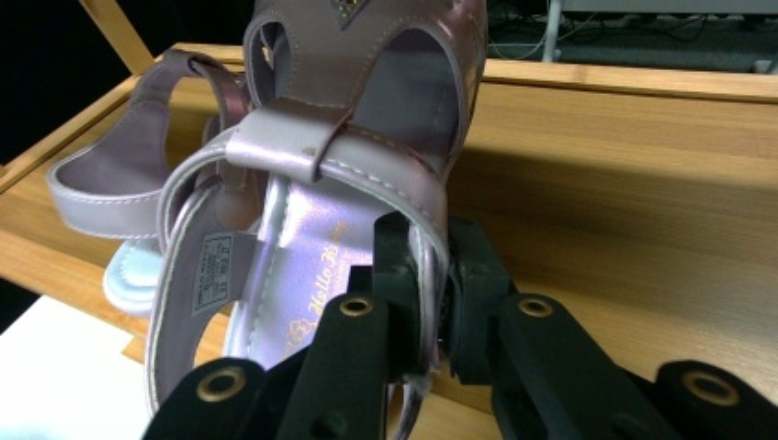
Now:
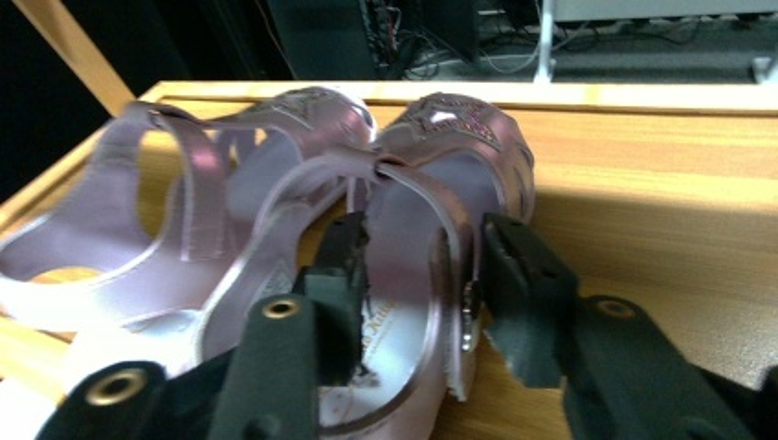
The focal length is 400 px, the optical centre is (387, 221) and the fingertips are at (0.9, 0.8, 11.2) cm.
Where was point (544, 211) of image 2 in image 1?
[523, 172]
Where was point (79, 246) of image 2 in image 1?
[120, 177]
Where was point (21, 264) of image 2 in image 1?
[72, 186]
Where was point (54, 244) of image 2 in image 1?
[99, 174]
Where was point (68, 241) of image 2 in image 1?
[110, 172]
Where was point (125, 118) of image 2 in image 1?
[164, 64]
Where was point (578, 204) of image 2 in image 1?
[557, 167]
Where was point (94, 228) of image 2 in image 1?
[131, 164]
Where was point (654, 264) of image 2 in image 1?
[617, 219]
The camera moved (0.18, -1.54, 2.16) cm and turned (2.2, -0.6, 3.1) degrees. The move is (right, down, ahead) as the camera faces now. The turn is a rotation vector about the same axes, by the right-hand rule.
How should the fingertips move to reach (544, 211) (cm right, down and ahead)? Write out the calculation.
Match in image 1: (523, 172)
Lens distortion: small
Corrected for the turn = (523, 172) rotated by (-2.2, 0.6, -3.1) degrees = (525, 180)
Disparity in y = 180 − 211 = -31 px
Pixels from centre = 180 − 221 = -41 px
Depth = (focal length × move down − pixels from centre × move ahead) ÷ disparity = (400 × (-1.54) − (-41) × 2.16) ÷ (-31) = (-616 − (-88.56)) ÷ (-31) = -527.44 ÷ (-31) = 17.0 cm
Right of the camera = (x − centre x) × depth ÷ focal length = (544 − 387) × 17.0 ÷ 400 = 6.7 cm
Down from the camera = (y − centre y) × depth ÷ focal length = (211 − 221) × 17.0 ÷ 400 = -0.4 cm
From the fingertips = (right, down, depth) − fingertips = (6.7, -0.4, 17.0) − (0.9, 0.8, 11.2) = (5.8, -1.2, 5.8) cm
Would closing now pinch that exact spot? no
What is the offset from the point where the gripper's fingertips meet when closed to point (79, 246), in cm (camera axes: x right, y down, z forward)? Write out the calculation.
Match in image 1: (120, 177)
Lens distortion: small
Corrected for the turn = (120, 177) rotated by (-2.2, 0.6, -3.1) degrees = (125, 207)
Disparity in x = 125 − 79 = 46 px
Pixels from centre = 125 − 387 = -262 px
Depth = (focal length × move right − pixels from centre × move ahead) ÷ disparity = (400 × 0.18 − (-262) × 2.16) ÷ 46 = (72 − (-565.92)) ÷ 46 = 637.92 ÷ 46 = 13.9 cm
Right of the camera = (x − centre x) × depth ÷ focal length = (79 − 387) × 13.9 ÷ 400 = -10.7 cm
Down from the camera = (y − centre y) × depth ÷ focal length = (246 − 221) × 13.9 ÷ 400 = 0.9 cm
From the fingertips = (right, down, depth) − fingertips = (-10.7, 0.9, 13.9) − (0.9, 0.8, 11.2) = (-11.6, 0.1, 2.7) cm
Would closing now pinch that exact spot? no
